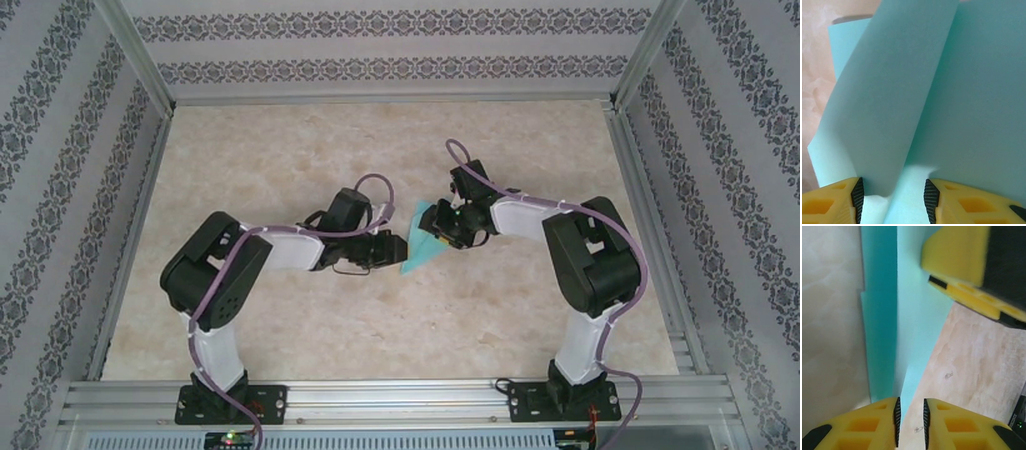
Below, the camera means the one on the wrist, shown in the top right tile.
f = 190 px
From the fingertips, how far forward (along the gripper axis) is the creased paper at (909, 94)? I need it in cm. 0.6 cm.
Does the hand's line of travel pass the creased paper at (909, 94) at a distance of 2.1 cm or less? No.
